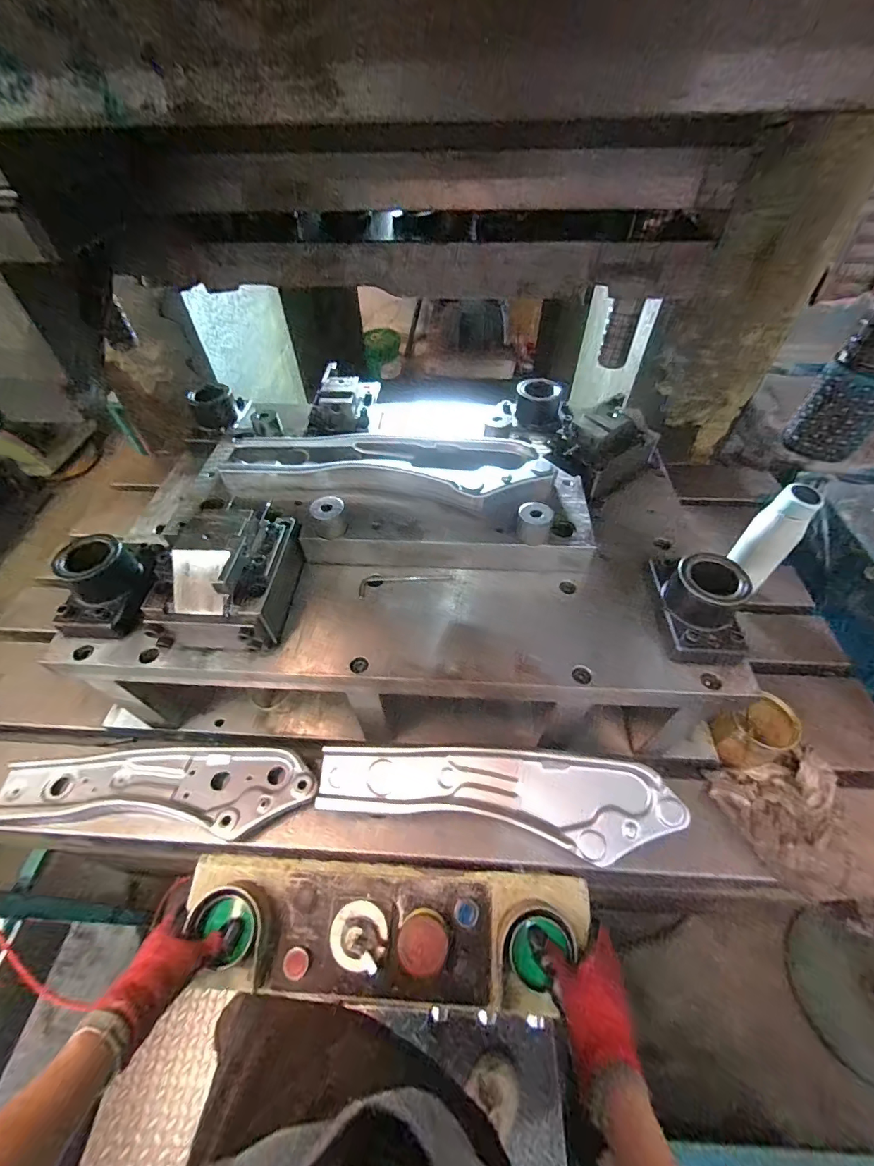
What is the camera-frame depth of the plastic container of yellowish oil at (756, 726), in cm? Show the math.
Opposite edges: (715, 750), (795, 713)
Actual size parallel to the image plane ≈ 12.2 cm
Size in the image = √((795 - 715)² + (750 - 713)²) = 88 px
Focal length ≈ 440 px
Distance = focal length · actual size / size in the image = 440 · 12.2 / 88 = 61.0 cm
